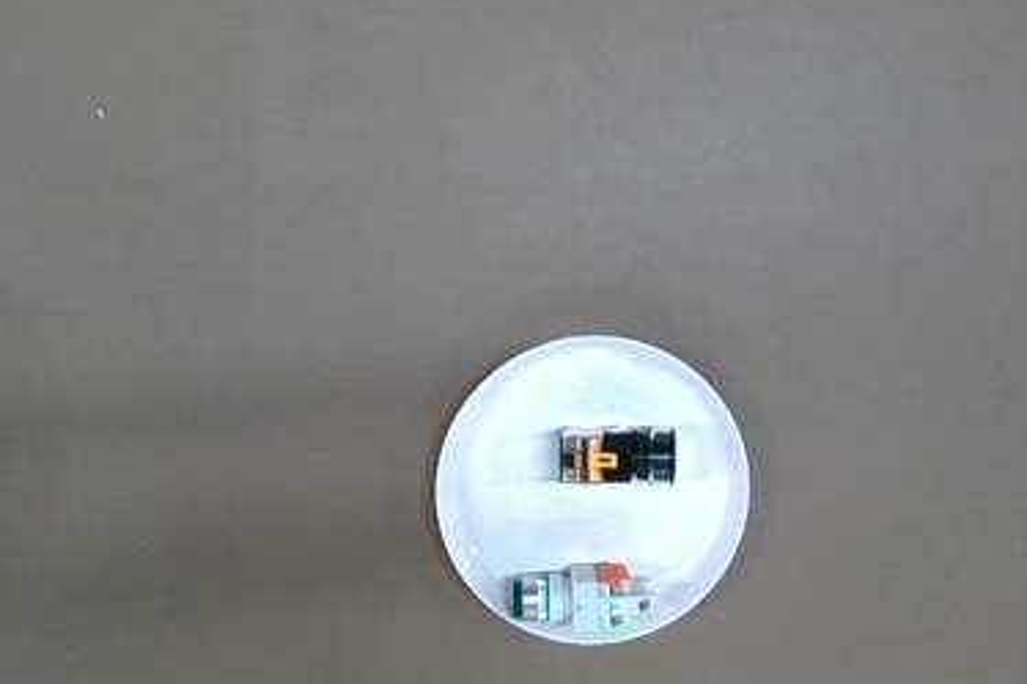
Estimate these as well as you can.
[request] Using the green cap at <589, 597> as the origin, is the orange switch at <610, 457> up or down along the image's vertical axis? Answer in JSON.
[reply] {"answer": "up"}
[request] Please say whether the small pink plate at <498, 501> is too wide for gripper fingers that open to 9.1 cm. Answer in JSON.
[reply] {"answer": true}
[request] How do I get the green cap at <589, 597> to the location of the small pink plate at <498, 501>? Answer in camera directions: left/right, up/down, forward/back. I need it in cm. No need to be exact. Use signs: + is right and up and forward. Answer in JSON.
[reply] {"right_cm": -5, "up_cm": 5, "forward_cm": 1}
